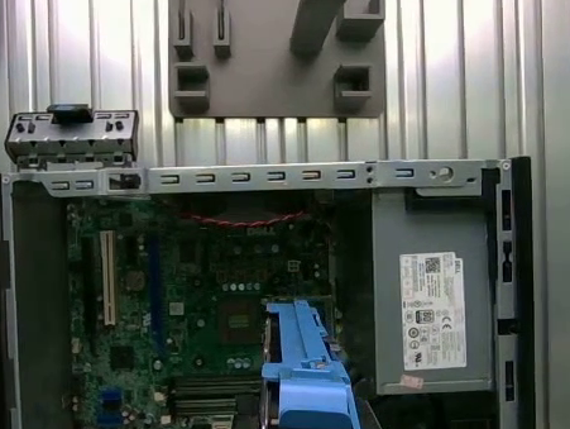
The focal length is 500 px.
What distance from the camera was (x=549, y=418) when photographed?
0.502m

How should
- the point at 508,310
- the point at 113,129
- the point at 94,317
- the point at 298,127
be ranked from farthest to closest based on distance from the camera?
the point at 298,127 → the point at 94,317 → the point at 113,129 → the point at 508,310

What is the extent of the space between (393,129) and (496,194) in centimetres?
18.4

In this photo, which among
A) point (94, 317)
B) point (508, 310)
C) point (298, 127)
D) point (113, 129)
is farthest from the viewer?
point (298, 127)

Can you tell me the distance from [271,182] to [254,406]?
19.4cm

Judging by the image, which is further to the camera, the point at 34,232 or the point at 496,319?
the point at 34,232

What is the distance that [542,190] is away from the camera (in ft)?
1.657

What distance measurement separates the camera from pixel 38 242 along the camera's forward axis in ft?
1.208

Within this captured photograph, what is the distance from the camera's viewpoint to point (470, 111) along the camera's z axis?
0.502 m

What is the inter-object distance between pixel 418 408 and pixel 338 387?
403mm

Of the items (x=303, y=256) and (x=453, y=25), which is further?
(x=453, y=25)

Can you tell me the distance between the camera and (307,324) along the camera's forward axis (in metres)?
0.200

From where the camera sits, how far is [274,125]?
48.7cm

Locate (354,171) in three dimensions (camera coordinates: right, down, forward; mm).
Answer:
(43, -27, 317)

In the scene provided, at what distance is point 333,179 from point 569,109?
329 millimetres

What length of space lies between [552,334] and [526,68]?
0.875 ft

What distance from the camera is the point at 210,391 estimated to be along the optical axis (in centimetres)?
46.0

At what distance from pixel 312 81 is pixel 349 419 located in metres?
0.407

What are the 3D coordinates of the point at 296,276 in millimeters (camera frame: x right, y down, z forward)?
(10, 58, 467)

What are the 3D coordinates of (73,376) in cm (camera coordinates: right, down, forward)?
(-19.7, 15.1, 45.3)

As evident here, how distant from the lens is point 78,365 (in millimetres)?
454

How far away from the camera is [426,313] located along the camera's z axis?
1.096ft

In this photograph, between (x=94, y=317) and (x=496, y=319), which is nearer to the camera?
(x=496, y=319)
